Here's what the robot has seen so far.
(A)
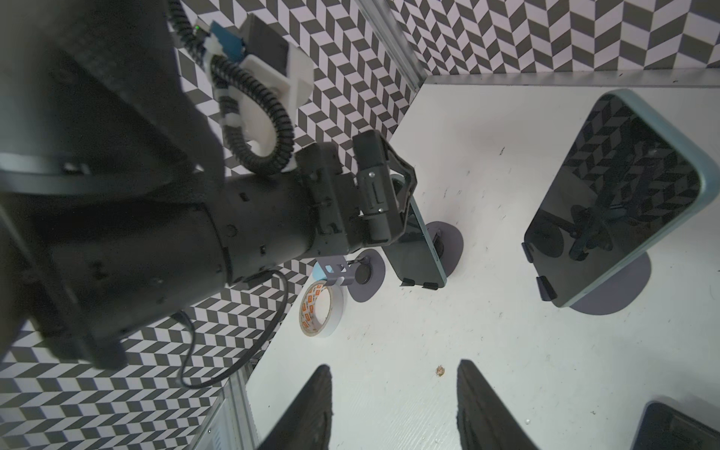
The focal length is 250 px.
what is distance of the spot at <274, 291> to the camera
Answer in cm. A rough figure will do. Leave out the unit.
57
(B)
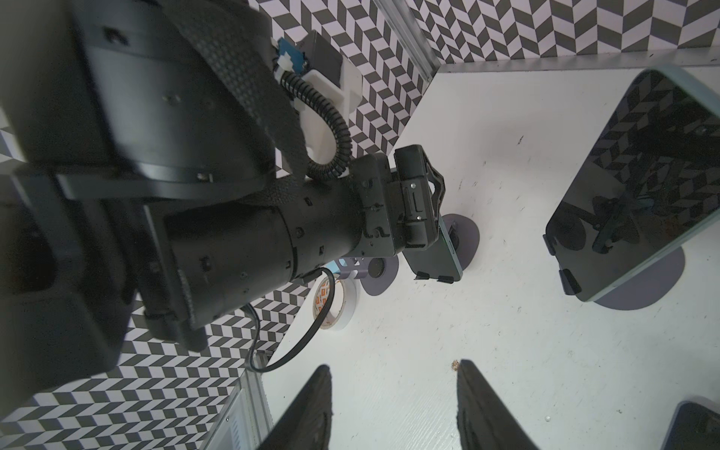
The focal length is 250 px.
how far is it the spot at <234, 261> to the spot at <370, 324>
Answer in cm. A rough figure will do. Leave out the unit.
32
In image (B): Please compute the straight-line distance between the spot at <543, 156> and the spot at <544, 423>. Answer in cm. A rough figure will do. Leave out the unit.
27
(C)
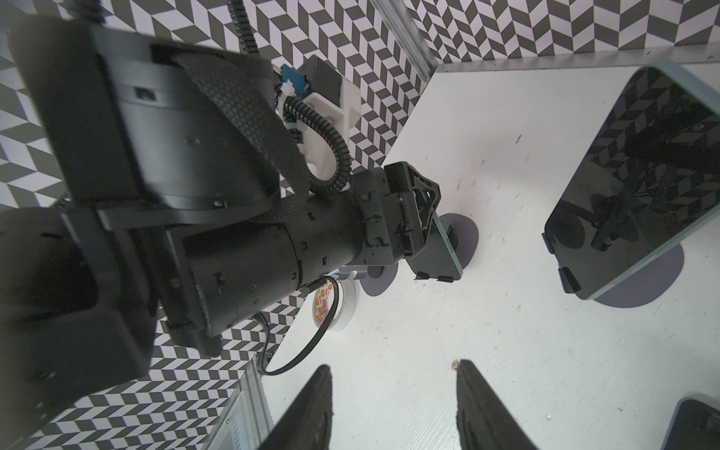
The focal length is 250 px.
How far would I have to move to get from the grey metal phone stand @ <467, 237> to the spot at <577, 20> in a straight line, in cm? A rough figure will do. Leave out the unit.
28
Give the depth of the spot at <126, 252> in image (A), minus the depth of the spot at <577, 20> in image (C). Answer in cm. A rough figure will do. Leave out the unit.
-21
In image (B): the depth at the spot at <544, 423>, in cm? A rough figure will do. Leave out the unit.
23
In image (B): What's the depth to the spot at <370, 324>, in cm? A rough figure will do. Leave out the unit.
40
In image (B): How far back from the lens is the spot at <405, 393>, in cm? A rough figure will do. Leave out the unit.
33
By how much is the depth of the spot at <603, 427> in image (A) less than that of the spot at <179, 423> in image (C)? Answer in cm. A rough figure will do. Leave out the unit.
34
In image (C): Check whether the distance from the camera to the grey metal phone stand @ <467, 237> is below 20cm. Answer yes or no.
no
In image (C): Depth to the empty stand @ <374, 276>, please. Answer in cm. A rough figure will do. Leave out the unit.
42
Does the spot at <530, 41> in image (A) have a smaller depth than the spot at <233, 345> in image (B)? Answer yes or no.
yes
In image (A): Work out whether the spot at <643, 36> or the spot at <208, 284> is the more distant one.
spot at <643, 36>
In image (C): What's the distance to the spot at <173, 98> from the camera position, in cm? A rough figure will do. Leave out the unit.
9
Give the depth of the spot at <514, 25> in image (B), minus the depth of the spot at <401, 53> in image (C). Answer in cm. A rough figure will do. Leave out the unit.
-16
